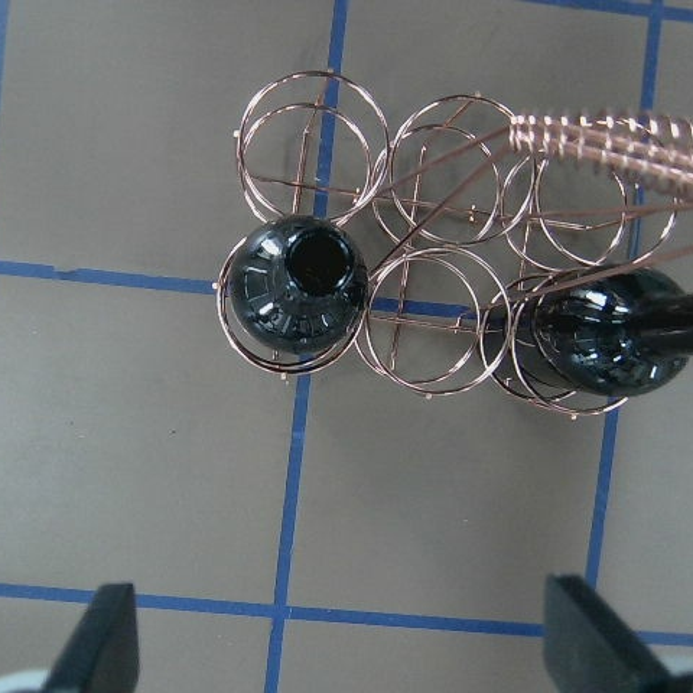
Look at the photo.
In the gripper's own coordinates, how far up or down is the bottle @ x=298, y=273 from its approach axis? 0.077m up
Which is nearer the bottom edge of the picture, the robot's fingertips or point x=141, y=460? The robot's fingertips
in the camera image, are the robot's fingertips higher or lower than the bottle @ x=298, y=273 Lower
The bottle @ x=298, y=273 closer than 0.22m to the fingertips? Yes
